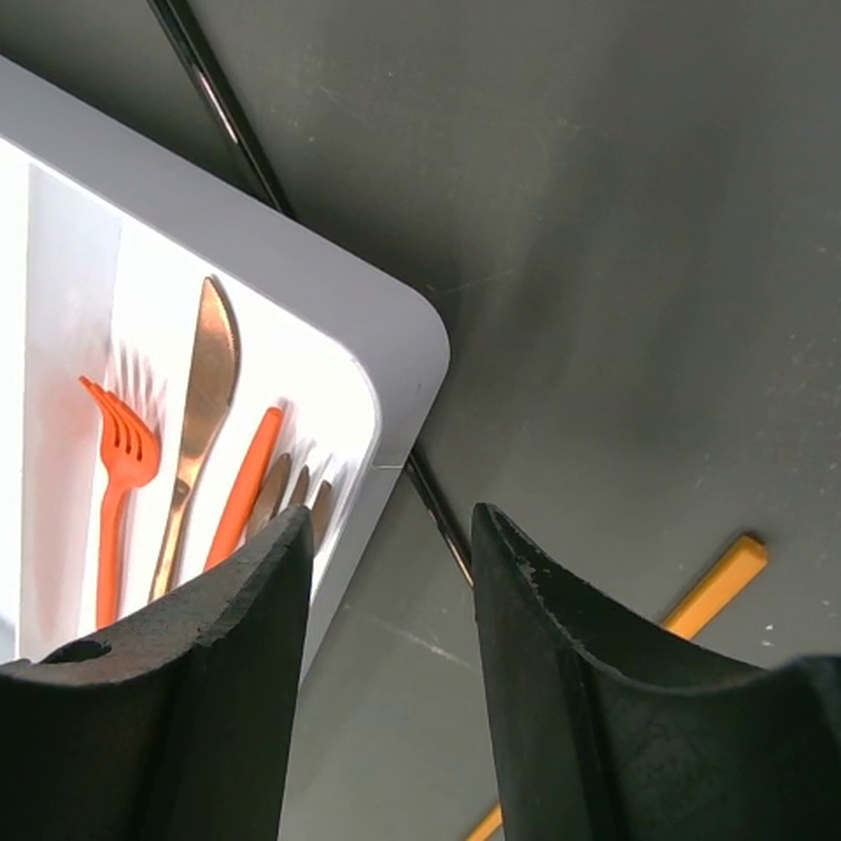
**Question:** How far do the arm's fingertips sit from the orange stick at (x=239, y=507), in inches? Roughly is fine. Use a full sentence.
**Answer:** The orange stick at (x=239, y=507) sits 3 in from the gripper's fingertips.

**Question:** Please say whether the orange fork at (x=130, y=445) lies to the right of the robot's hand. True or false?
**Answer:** false

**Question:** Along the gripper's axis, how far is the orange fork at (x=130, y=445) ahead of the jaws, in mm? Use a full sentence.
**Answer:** Depth-wise, along the approach, the orange fork at (x=130, y=445) lies in front of the fingers by 60 mm.

